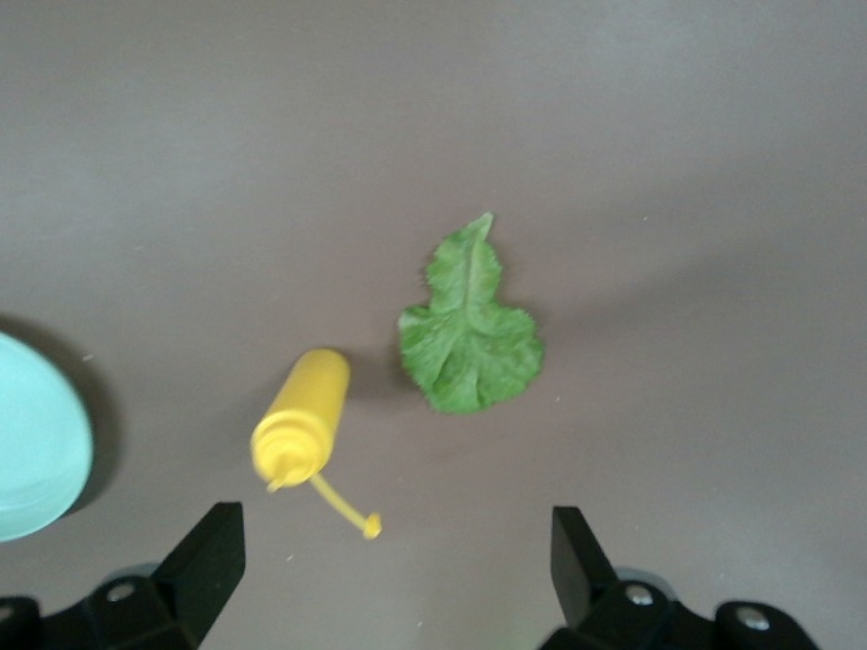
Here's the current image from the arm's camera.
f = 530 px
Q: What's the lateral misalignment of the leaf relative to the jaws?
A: 42 millimetres to the right
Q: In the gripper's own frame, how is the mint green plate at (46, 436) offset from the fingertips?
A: 321 millimetres to the left / 66 millimetres down / 278 millimetres forward
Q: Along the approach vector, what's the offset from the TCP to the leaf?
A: ~285 millimetres
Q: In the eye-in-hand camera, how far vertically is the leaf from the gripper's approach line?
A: 6 millimetres up
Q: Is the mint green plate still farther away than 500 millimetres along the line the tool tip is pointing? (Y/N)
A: N
